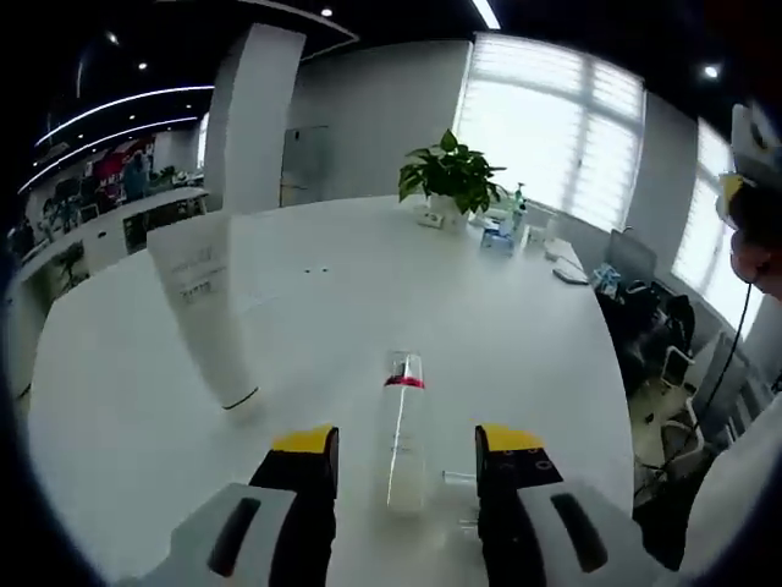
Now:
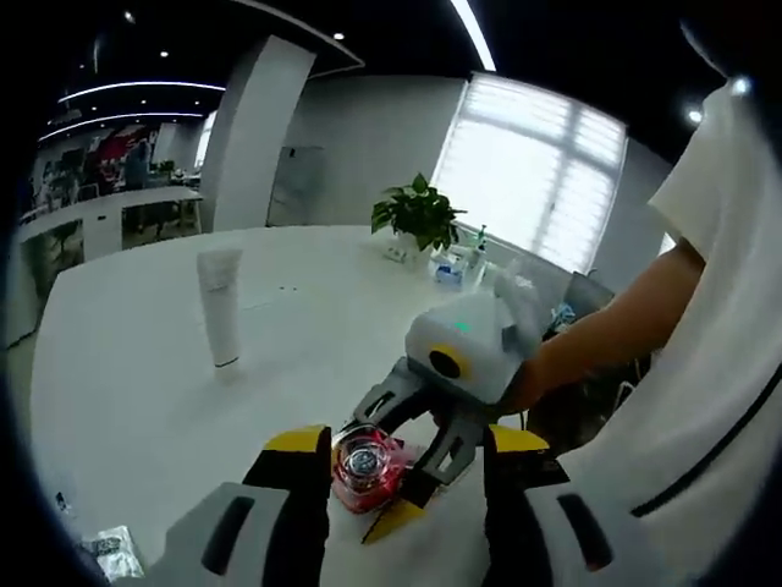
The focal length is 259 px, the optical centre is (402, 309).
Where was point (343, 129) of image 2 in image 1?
[347, 104]
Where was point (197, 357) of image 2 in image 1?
[198, 389]
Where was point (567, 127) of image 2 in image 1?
[583, 82]
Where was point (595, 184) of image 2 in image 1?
[619, 138]
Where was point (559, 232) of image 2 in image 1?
[588, 190]
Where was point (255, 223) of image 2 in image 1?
[267, 208]
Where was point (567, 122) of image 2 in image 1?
[582, 77]
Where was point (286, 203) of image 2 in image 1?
[298, 186]
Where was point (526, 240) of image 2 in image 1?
[556, 199]
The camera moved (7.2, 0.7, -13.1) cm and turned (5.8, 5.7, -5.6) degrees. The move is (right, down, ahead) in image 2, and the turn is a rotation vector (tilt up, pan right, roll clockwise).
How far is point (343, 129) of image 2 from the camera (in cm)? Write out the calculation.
In image 1: (347, 104)
Lens distortion: too large to triangulate
Depth by eye ≈ 248.4 cm
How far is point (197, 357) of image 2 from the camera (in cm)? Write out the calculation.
In image 1: (198, 389)
Lens distortion: too large to triangulate
Depth by eye ≈ 30.2 cm
